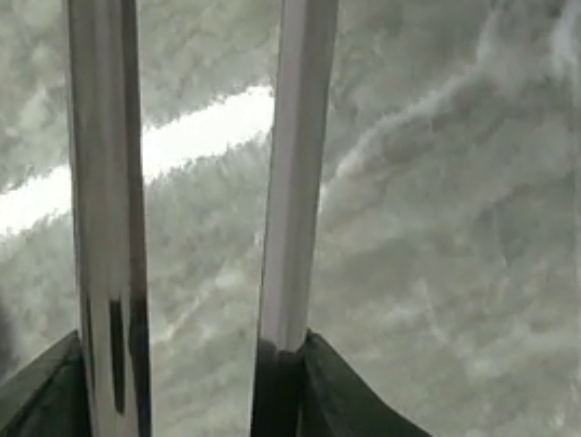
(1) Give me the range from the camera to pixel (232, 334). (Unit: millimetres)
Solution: about 236 millimetres
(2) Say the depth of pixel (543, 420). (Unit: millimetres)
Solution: about 239 millimetres
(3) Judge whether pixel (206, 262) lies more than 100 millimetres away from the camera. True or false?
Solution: true
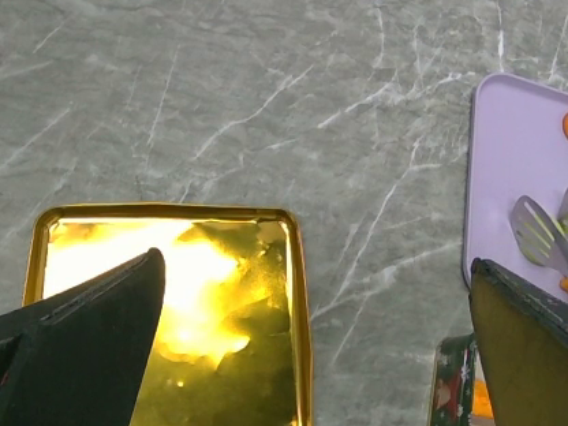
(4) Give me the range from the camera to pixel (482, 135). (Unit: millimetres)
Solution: about 463 millimetres
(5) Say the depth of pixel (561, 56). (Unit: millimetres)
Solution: about 513 millimetres
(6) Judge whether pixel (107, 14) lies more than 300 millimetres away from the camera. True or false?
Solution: true
